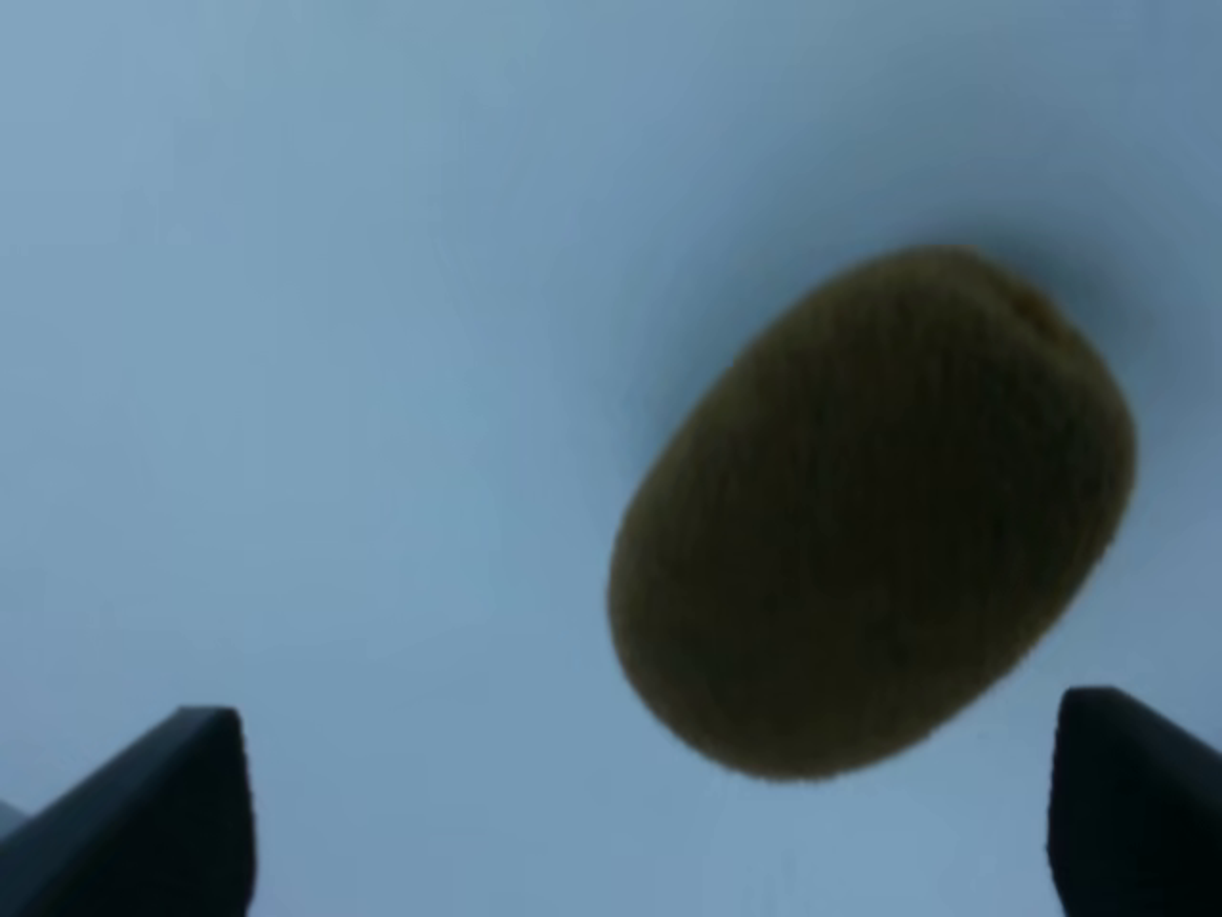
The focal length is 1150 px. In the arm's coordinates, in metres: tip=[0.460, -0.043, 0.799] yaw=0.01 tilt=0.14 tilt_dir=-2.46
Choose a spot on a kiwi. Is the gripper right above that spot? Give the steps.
Kiwi: pixel (875, 511)
Going straight down, the gripper lands at: (669, 583)
Gap right in the picture: about 0.025 m
Gap up in the picture: about 0.012 m
Picture right, in the arm's axes = (cos(yaw), sin(yaw)) = (cos(0.01), sin(0.01)) = (1.000, 0.010)
Picture up, in the arm's axes = (-sin(yaw), cos(yaw)) = (-0.010, 1.000)
Move = gap right * picture right + gap up * picture up = 0.025 * (1.000, 0.010) + 0.012 * (-0.010, 1.000) = (0.025, 0.012) m
New position = tip + move = (0.460, -0.043) + (0.025, 0.012) = (0.485, -0.031) m
Length of the move = sqrt(0.025^2 + 0.012^2) = 0.028 m
Lined up (within 0.02 m)? 0.028 >= 0.02, so no
